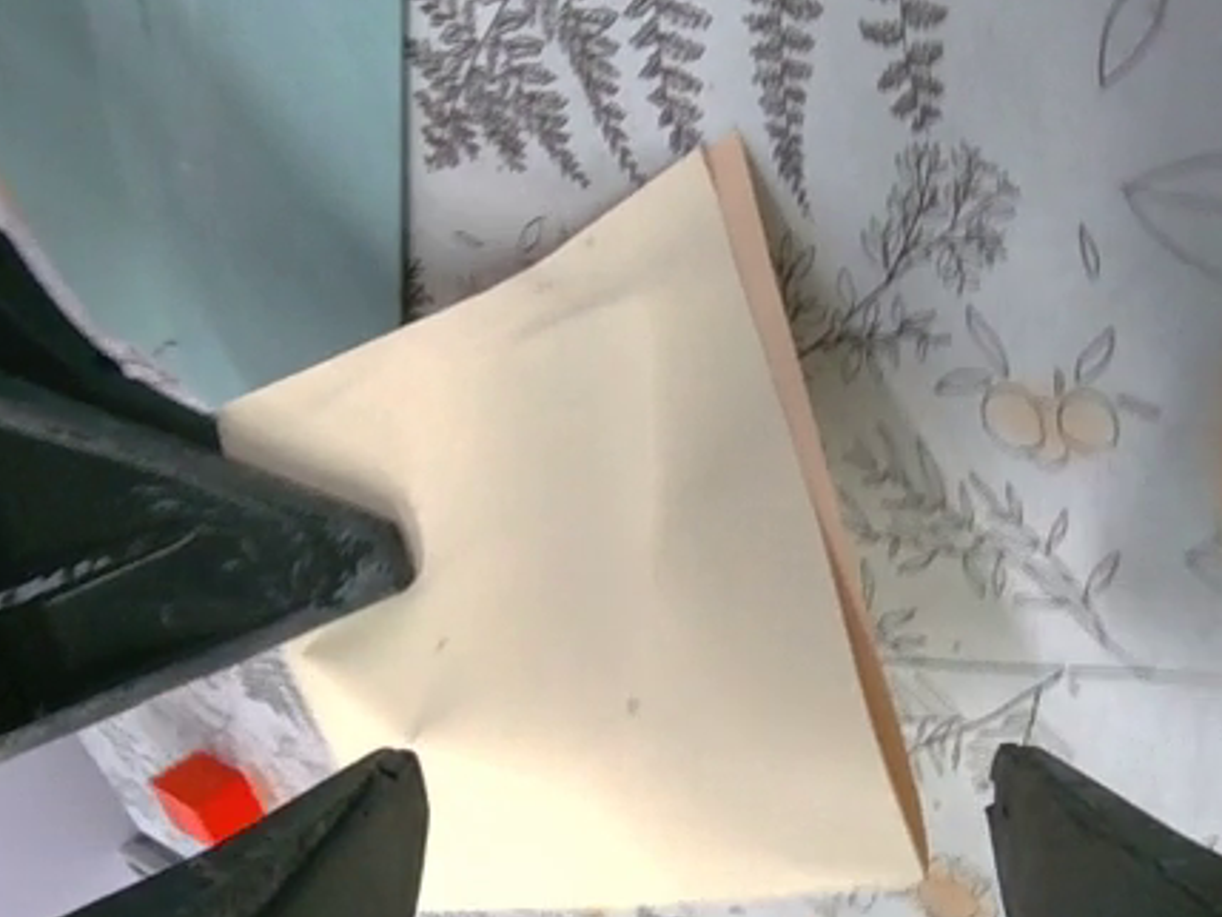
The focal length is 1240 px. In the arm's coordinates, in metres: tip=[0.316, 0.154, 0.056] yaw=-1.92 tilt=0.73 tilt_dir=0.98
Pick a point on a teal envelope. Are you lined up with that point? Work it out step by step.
Teal envelope: pixel (169, 64)
Going straight down, the gripper lands at: (845, 652)
Offset right in the image ≈ -0.195 m
Offset up in the image ≈ 0.034 m
Image right, in the arm's axes = (cos(yaw), sin(yaw)) = (cos(-1.92), sin(-1.92)) = (-0.342, -0.940)
Image up, in the arm's axes = (-sin(yaw), cos(yaw)) = (0.940, -0.342)
Move = offset right × image right + offset up × image up = -0.195 × (-0.342, -0.940) + 0.034 × (0.940, -0.342) = (0.099, 0.172) m
Target = tip + move = (0.316, 0.154) + (0.099, 0.172) = (0.415, 0.326) m
Distance to move = √(0.099² + 0.172²) = 0.198 m
Lined up (within 0.02 m)? 0.198 ≥ 0.02, so no
